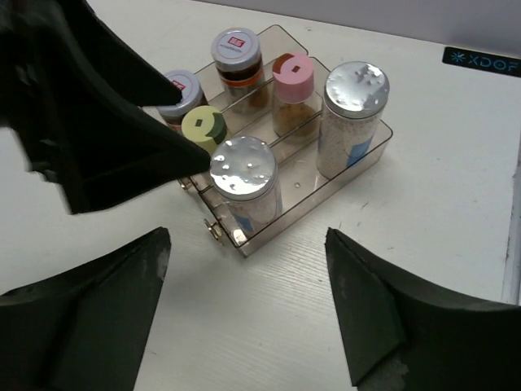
Operator: Give me the range from the camera to the pale red-marked lid at pixel column 294, row 68. In m, please. Just the number.
Robot: 0.353
Operator: how far left or right do the fingers have to go to be in line with the pale red-marked lid at pixel column 294, row 68
In m, please. Just the number. Use signs: + is right.
Robot: +0.042
